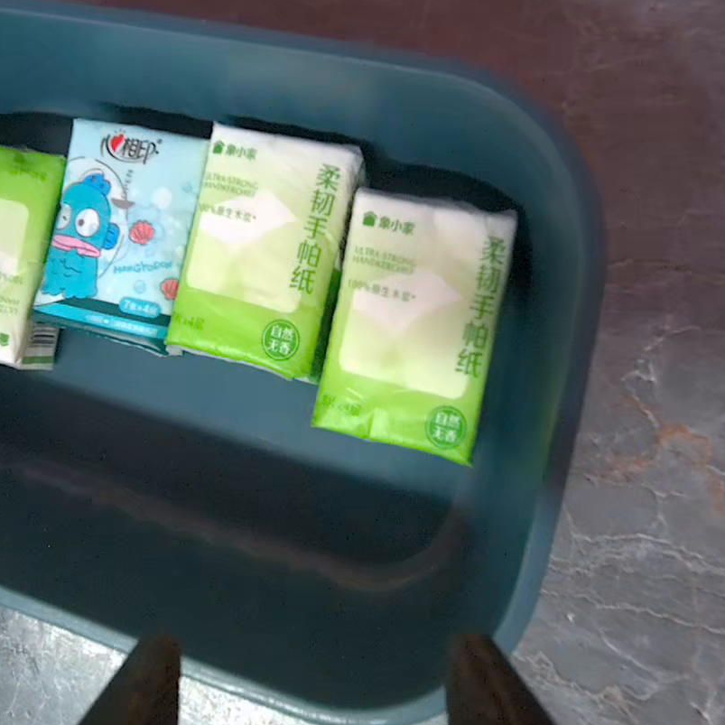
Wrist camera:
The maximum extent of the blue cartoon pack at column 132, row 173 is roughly 6.9 cm.
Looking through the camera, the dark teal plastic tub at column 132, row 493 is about 23.4 cm away.
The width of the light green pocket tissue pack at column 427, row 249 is 5.0 cm.
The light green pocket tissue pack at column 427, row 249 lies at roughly 19.1 cm from the camera.
